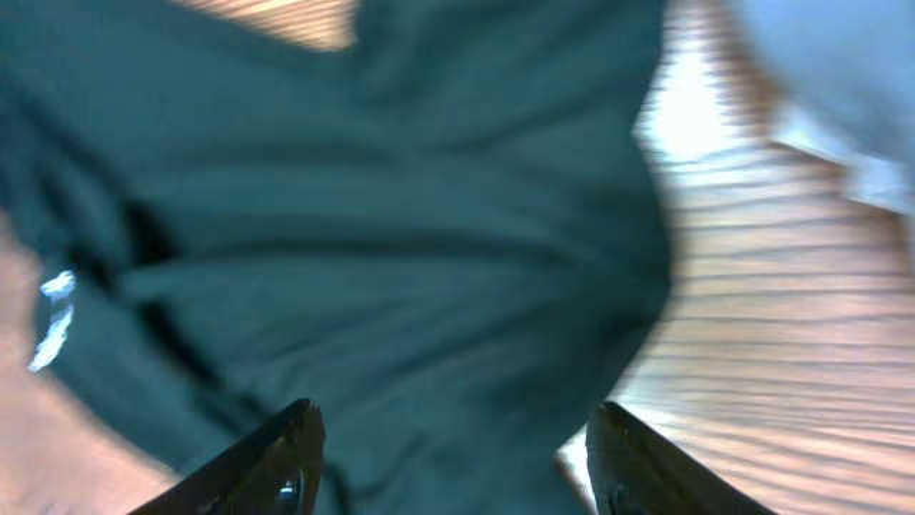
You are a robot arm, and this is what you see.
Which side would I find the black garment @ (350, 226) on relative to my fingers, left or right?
left
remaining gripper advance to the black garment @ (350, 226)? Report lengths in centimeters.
17.0
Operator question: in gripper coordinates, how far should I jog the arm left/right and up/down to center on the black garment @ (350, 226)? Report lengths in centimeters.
5.8 left / 2.2 down
